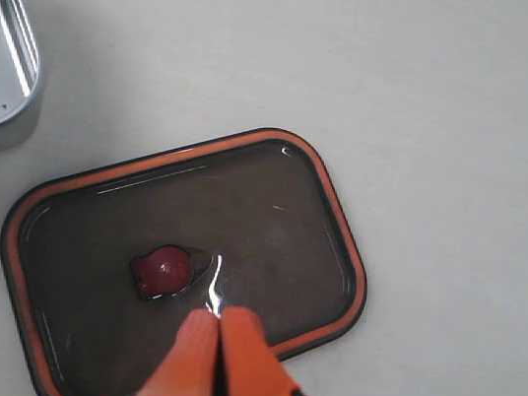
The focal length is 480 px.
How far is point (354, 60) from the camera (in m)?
0.39
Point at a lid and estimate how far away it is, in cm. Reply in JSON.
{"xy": [232, 221], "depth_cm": 33.4}
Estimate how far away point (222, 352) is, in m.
0.10
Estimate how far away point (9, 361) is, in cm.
29.1
